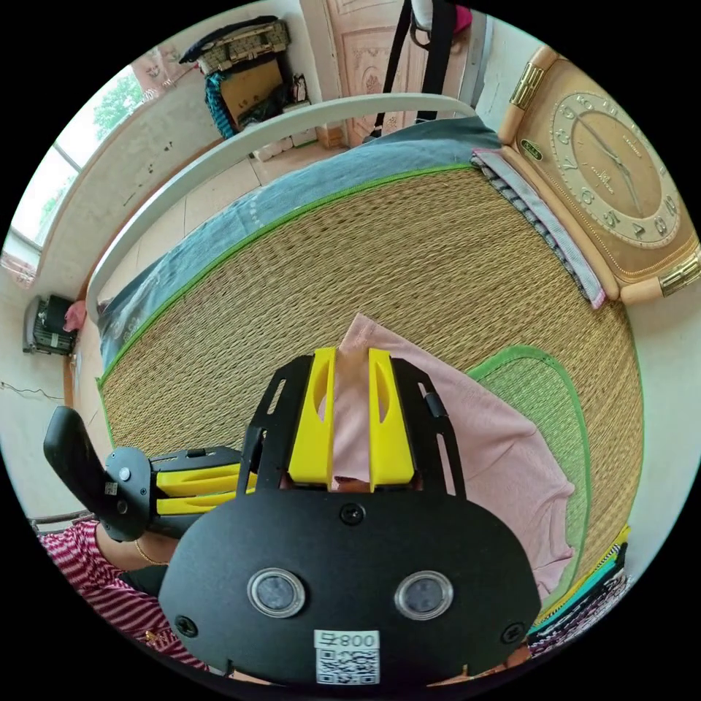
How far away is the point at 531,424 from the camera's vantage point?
0.125 metres

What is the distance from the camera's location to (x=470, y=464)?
0.427 feet

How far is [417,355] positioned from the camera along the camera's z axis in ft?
0.477

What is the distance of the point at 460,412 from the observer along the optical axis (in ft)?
0.444

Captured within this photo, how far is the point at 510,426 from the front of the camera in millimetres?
127

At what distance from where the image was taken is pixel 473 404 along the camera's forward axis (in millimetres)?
134

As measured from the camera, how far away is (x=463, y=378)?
0.453 ft

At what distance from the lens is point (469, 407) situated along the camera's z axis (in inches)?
5.30

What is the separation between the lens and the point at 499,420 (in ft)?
0.422
